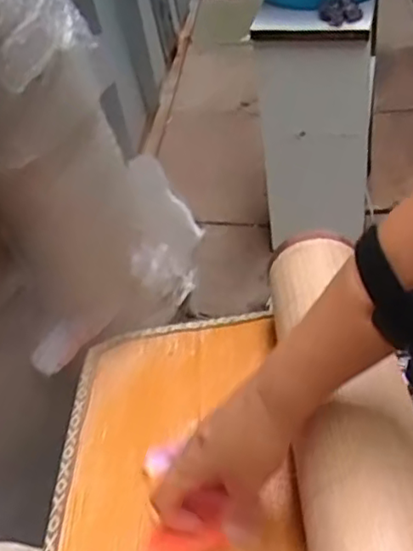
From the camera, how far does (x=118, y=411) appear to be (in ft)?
2.045

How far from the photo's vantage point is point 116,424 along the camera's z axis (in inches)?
24.01

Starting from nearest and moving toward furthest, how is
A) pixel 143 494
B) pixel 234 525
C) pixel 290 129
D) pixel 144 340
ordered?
pixel 234 525 → pixel 143 494 → pixel 144 340 → pixel 290 129

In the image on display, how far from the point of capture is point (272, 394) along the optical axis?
0.428 meters

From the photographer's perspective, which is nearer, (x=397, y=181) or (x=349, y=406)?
(x=349, y=406)

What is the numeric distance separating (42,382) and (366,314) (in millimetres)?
441

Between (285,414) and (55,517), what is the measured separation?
0.234 m

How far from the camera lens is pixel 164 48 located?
2079mm

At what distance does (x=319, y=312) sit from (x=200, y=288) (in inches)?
36.83

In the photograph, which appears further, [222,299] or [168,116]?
[168,116]

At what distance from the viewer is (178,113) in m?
1.882

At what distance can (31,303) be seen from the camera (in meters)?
0.698

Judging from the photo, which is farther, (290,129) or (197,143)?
(197,143)

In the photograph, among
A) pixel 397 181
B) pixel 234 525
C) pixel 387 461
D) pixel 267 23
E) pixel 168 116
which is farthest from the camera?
pixel 168 116

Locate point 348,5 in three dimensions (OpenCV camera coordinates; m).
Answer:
(0.240, -0.452, 1.058)

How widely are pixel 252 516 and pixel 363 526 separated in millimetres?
124

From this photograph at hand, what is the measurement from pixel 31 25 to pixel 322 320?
1.112 feet

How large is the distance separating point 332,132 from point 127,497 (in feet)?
2.900

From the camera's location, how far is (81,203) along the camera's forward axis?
671 mm

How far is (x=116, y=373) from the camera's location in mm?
662

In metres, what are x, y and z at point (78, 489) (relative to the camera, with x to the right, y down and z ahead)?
(-0.111, 0.187, 0.555)

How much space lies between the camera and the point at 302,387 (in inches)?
16.48

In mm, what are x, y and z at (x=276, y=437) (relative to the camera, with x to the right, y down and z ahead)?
(49, 113, 432)
